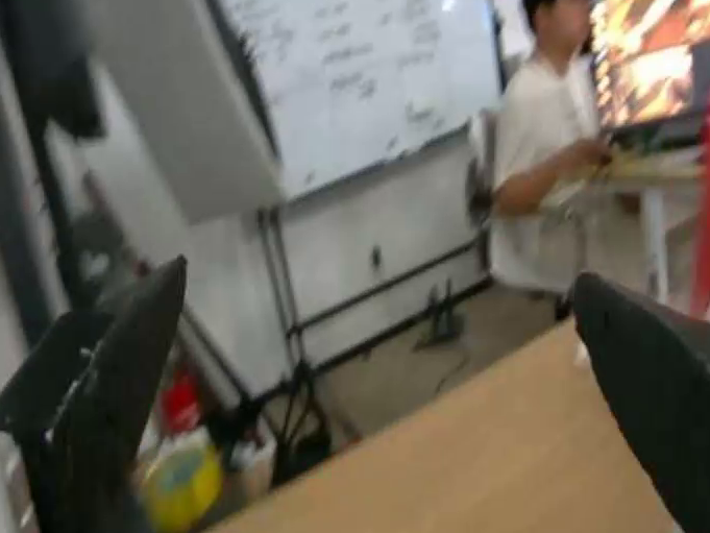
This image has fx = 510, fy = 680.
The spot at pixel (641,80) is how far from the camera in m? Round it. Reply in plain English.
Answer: In this image, the depth of the spot at pixel (641,80) is roughly 1.3m.
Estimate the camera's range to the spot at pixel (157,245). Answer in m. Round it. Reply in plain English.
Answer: The distance from the camera to the spot at pixel (157,245) is 2.7m.
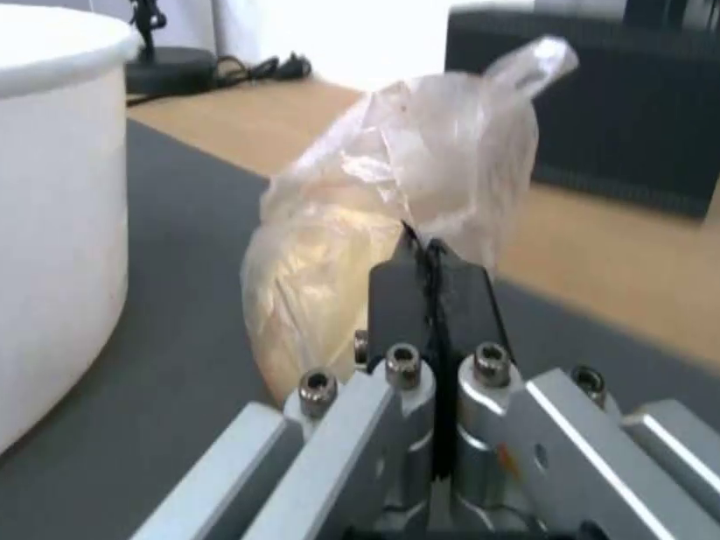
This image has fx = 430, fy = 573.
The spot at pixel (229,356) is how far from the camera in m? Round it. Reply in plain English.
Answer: In this image, the depth of the spot at pixel (229,356) is roughly 0.2m.
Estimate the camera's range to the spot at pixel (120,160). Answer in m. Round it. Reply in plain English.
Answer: The distance from the camera to the spot at pixel (120,160) is 0.2m.
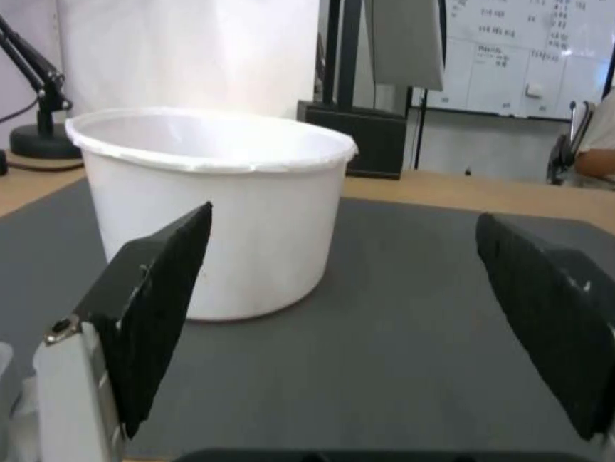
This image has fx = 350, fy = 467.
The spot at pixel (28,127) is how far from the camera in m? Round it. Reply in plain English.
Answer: In this image, the depth of the spot at pixel (28,127) is roughly 0.6m.
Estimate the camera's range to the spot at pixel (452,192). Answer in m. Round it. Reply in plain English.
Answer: The distance from the camera to the spot at pixel (452,192) is 0.6m.
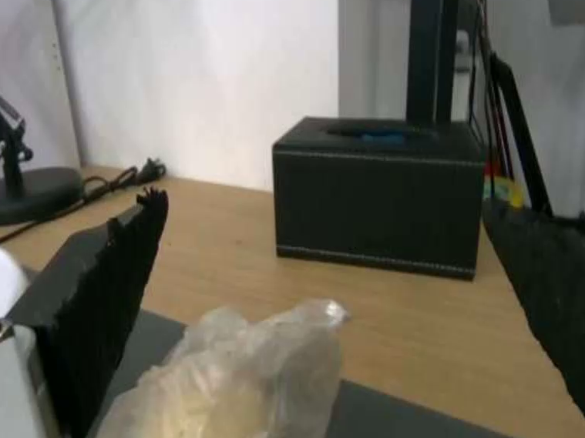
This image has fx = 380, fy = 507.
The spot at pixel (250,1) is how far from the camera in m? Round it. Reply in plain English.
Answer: In this image, the depth of the spot at pixel (250,1) is roughly 0.5m.
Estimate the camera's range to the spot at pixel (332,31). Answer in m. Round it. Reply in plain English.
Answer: The distance from the camera to the spot at pixel (332,31) is 0.5m.
